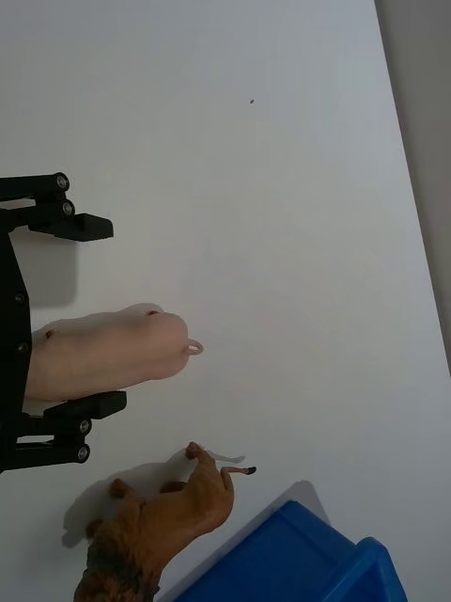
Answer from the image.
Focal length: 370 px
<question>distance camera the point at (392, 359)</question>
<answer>~12.0in</answer>
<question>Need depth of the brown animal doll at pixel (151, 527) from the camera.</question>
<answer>~6.5in</answer>
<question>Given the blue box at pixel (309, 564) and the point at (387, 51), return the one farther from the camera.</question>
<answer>the point at (387, 51)</answer>
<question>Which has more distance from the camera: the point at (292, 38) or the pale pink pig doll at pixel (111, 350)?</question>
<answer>the point at (292, 38)</answer>
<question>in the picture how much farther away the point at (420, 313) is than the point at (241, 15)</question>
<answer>~4.2in</answer>
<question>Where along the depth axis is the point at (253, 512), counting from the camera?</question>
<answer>~9.9in</answer>
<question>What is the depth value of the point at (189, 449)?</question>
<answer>~8.7in</answer>
